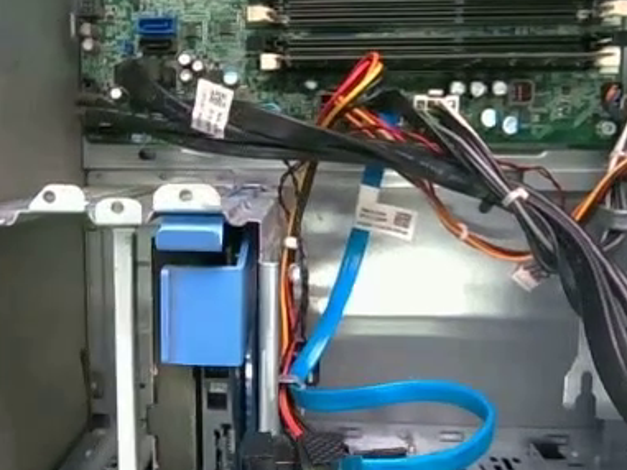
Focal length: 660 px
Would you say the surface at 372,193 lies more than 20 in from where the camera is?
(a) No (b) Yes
a
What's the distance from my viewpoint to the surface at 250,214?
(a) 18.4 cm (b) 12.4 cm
a
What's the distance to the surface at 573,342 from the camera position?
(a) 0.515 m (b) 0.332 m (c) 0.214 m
b
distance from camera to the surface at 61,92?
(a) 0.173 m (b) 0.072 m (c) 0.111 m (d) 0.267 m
d
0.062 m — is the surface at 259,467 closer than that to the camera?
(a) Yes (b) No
b
